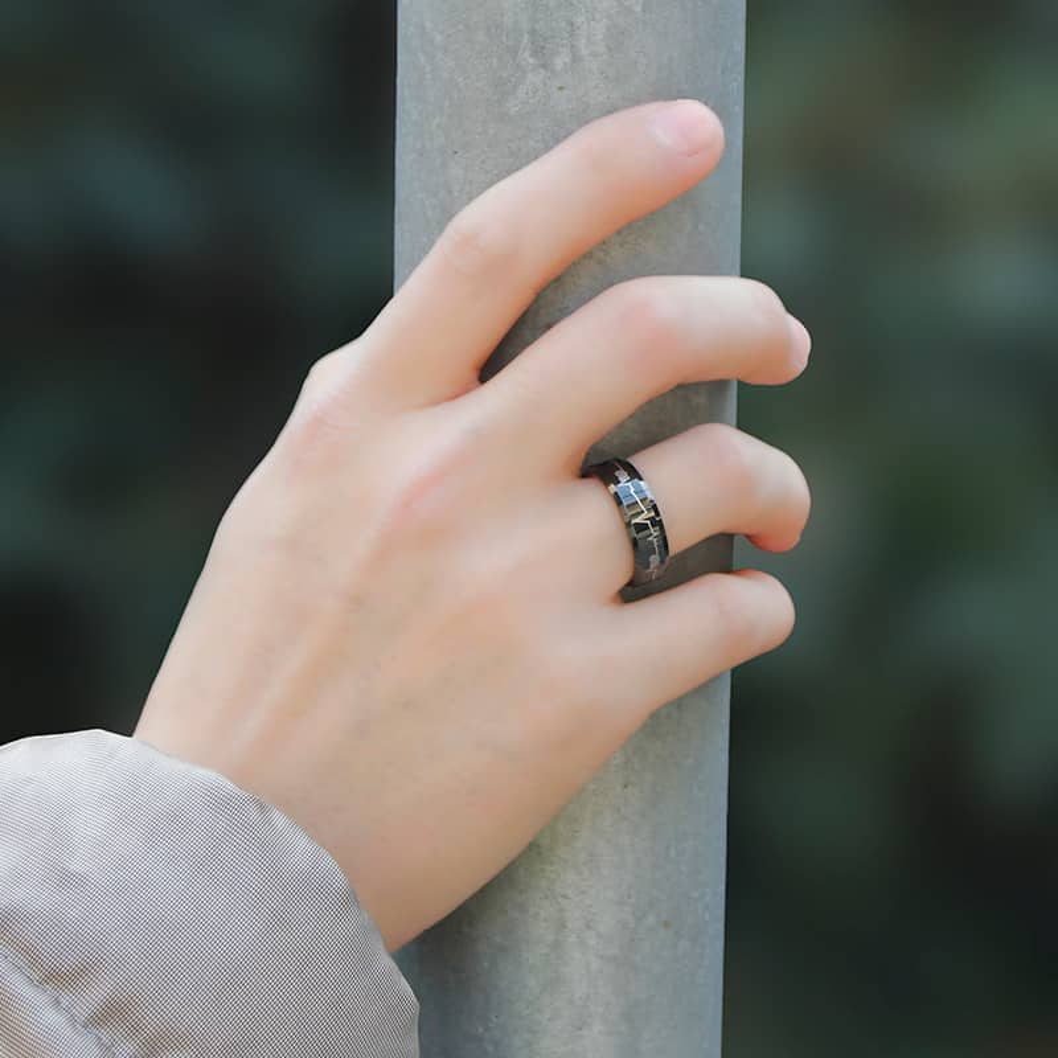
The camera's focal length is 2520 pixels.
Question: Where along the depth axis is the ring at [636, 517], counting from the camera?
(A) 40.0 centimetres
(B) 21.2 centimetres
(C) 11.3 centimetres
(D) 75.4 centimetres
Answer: A

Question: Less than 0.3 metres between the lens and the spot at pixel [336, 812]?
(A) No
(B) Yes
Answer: A

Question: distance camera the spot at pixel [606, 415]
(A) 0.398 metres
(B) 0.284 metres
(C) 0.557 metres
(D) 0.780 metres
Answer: A

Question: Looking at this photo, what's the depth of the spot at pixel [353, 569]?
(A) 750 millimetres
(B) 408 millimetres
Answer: B

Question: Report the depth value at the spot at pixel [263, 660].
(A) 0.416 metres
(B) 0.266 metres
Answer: A

